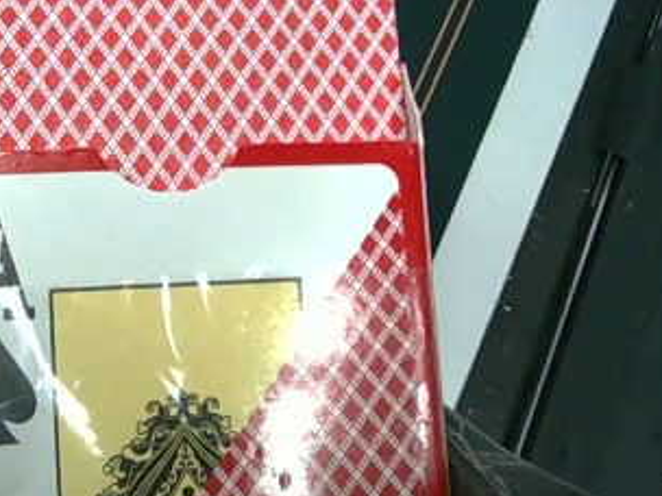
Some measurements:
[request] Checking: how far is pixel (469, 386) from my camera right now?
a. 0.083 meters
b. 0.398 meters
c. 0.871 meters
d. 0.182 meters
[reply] b. 0.398 meters
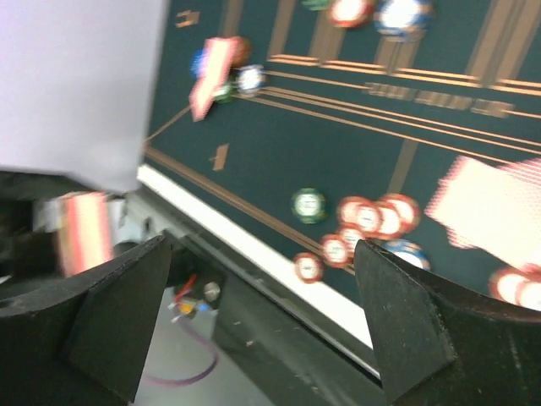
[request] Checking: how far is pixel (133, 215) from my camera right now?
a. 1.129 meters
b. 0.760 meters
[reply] b. 0.760 meters
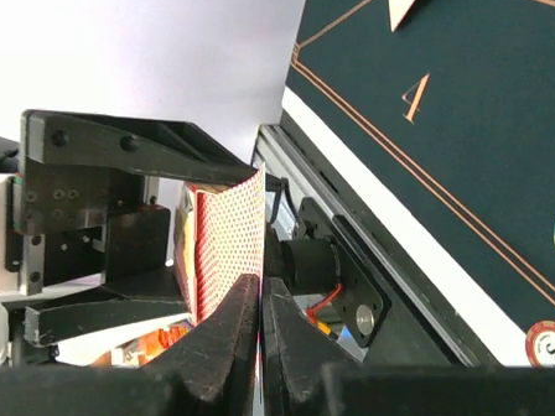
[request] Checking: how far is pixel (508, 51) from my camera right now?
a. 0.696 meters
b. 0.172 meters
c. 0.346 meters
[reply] c. 0.346 meters
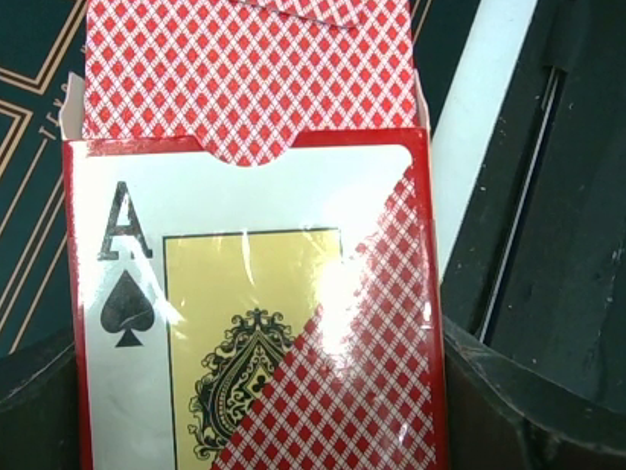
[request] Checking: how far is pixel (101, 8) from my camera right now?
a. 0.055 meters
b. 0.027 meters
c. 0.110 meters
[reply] c. 0.110 meters
